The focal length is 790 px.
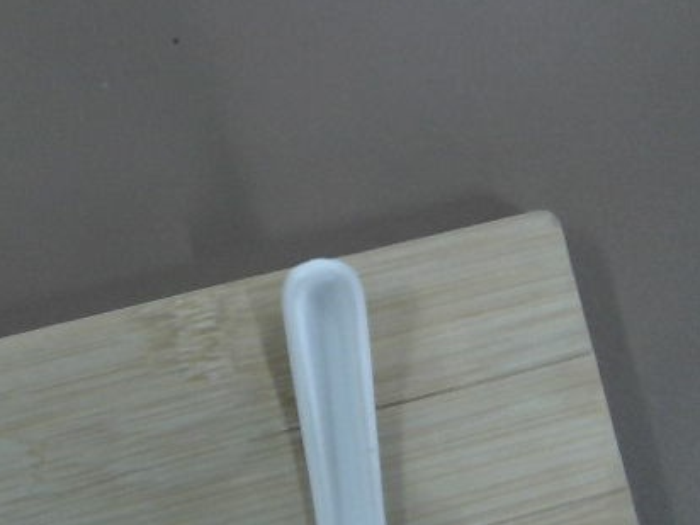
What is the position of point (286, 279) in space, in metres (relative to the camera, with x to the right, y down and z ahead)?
(-0.014, 0.004, 0.169)

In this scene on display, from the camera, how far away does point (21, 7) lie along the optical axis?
0.18 m

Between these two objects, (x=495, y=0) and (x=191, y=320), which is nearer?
(x=191, y=320)

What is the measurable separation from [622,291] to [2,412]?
0.475 feet

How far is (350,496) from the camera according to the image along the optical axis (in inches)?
6.55

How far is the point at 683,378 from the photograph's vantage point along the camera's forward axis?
0.642 ft

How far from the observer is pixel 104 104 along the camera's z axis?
0.19m

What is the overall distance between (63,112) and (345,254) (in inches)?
2.93

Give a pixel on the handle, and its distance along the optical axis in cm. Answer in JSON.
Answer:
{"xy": [342, 447], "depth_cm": 16.6}

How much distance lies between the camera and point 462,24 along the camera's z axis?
0.19 m

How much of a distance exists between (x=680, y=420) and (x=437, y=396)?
2.60 inches

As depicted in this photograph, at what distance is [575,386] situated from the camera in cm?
17.7

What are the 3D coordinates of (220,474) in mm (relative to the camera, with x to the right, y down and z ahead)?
(-28, 45, 171)

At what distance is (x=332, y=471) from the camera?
166 mm

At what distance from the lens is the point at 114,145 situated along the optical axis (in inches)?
7.33

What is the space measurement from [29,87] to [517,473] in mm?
143

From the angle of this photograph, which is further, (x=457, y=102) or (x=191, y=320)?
(x=457, y=102)
